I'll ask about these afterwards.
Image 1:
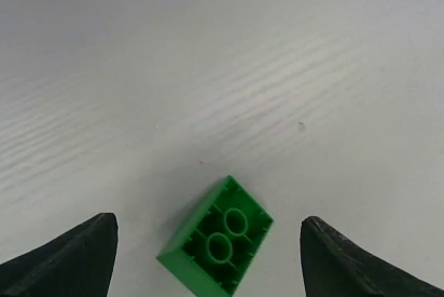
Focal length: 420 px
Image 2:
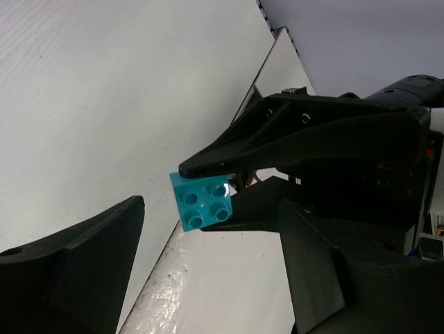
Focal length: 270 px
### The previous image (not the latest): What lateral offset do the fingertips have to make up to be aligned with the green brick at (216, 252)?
The arm's lateral step to align the jaws with the green brick at (216, 252) is 3 mm to the right.

